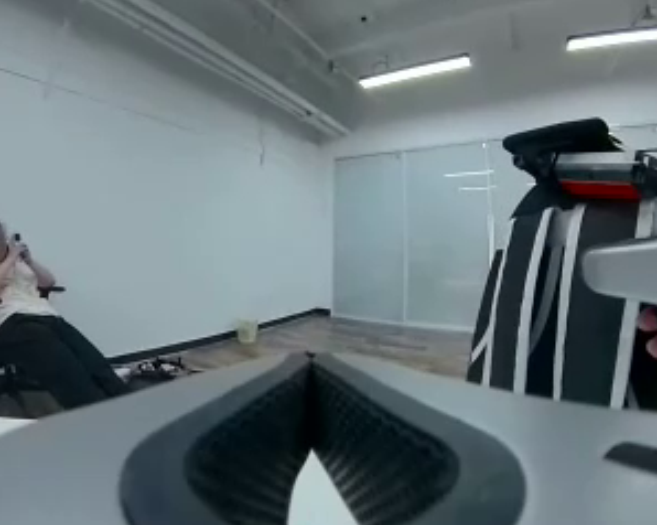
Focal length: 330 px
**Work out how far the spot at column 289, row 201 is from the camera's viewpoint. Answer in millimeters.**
Roughly 4342 mm

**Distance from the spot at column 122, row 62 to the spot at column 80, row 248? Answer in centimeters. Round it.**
Roughly 157 cm

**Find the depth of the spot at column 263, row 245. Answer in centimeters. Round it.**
Roughly 395 cm

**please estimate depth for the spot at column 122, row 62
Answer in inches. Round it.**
Roughly 84 in

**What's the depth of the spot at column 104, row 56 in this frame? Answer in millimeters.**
Roughly 1991 mm

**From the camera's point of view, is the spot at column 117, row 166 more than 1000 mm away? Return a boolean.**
True

